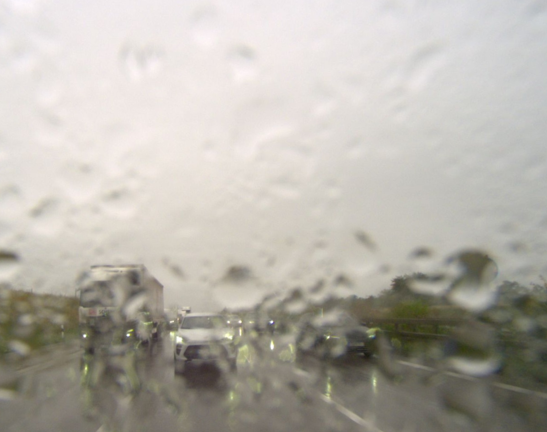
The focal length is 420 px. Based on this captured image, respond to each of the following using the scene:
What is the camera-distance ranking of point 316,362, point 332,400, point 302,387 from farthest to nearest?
point 316,362
point 302,387
point 332,400

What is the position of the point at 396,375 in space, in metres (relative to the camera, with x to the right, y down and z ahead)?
(3.00, 3.96, 10.50)

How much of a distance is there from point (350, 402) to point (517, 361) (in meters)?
4.69

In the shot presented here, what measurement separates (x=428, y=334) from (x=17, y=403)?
13757 millimetres

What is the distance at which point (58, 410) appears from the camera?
6.28 metres

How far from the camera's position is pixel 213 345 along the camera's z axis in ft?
38.2

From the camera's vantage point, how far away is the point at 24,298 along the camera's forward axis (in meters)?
34.0

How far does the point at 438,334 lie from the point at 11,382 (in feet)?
46.1

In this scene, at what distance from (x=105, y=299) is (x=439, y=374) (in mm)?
13832

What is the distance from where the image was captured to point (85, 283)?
16459 mm

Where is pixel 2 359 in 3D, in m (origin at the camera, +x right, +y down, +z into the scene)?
(-12.27, 6.19, 16.11)

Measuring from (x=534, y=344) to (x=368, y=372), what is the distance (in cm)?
354

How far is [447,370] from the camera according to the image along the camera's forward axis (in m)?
11.5

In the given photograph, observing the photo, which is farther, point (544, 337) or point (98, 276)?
point (98, 276)

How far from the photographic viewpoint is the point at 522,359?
9.80 metres

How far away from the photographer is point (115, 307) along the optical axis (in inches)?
635

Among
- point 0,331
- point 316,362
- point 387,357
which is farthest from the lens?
point 0,331

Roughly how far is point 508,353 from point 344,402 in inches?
191

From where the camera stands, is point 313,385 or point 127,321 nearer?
point 313,385

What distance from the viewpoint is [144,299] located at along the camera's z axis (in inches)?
748

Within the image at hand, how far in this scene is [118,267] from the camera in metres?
19.2

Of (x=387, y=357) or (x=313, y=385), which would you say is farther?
(x=387, y=357)

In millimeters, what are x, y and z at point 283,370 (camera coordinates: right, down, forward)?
(268, 4277, 11370)
